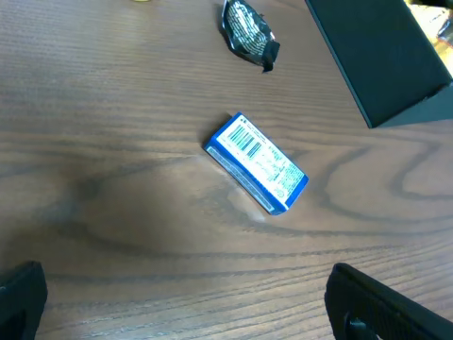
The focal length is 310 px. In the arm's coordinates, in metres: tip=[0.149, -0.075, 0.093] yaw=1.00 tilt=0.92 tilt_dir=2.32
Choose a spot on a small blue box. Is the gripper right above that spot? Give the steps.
Small blue box: at (239, 146)
Where the gripper would land: (126, 292)
Gap right in the image ≈ 0.070 m
Gap up in the image ≈ 0.100 m
Image right, in the arm's axes = (cos(yaw), sin(yaw)) = (cos(1.00), sin(1.00)) = (0.540, 0.841)
Image up, in the arm's axes = (-sin(yaw), cos(yaw)) = (-0.841, 0.540)
Move = gap right · image right + gap up · image up = 0.070 · (0.540, 0.841) + 0.100 · (-0.841, 0.540) = (-0.046, 0.113) m
Goal = tip + move = (0.149, -0.075) + (-0.046, 0.113) = (0.103, 0.038) m
Distance to move = √((-0.046)² + 0.113²) = 0.122 m
Lined up (within 0.02 m)? 0.122 ≥ 0.02, so no
